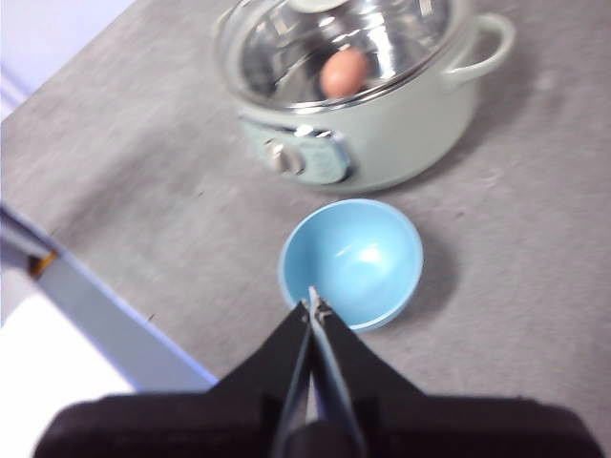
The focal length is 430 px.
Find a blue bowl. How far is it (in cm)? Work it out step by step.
Position in the image: (355, 248)
Edges: (288, 238), (416, 283)
Apparent size = √((416 - 288)² + (283 - 238)²) = 136 px
True size ≈ 12.1 cm
Depth = focal length · true size / apparent size = 430 · 12.1 / 136 = 38.3 cm
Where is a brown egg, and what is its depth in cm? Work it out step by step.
Position in the image: (345, 71)
Edges: (321, 72), (366, 72)
Apparent size = 366 - 321 = 45 px
True size ≈ 4.6 cm
Depth = focal length · true size / apparent size = 430 · 4.6 / 45 = 44.0 cm
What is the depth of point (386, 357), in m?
0.364
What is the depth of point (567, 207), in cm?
38.5
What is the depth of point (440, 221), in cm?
41.4
